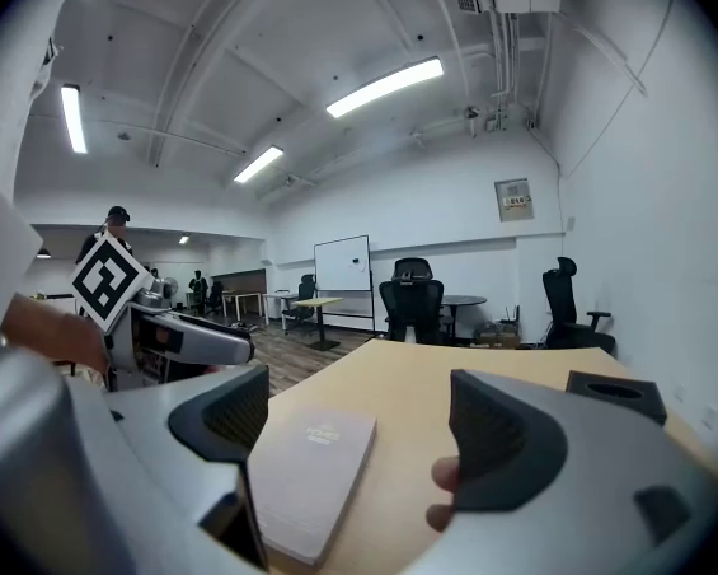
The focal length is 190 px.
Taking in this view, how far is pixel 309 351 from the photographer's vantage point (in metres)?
2.65

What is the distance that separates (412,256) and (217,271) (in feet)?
23.77

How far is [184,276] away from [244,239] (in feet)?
11.11

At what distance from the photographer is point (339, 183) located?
10.749 ft

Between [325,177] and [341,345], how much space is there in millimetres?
3154

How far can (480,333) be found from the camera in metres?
2.12

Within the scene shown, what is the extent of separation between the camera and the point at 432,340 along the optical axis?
1.45 metres

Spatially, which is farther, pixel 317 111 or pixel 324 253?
pixel 324 253

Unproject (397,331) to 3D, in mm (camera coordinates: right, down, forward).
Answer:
(322, 372, 1583)

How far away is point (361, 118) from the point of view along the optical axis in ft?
6.91

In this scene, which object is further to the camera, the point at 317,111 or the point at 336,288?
the point at 336,288

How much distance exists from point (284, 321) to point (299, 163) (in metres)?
3.13

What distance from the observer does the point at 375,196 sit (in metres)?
2.93

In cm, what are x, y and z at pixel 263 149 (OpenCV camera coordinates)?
(-152.5, -218.4, 242.7)

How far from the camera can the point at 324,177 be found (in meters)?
3.44

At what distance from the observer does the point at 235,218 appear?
3.67 metres

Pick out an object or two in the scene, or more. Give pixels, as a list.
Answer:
- grey book (306, 466)

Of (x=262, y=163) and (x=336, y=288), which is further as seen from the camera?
(x=336, y=288)
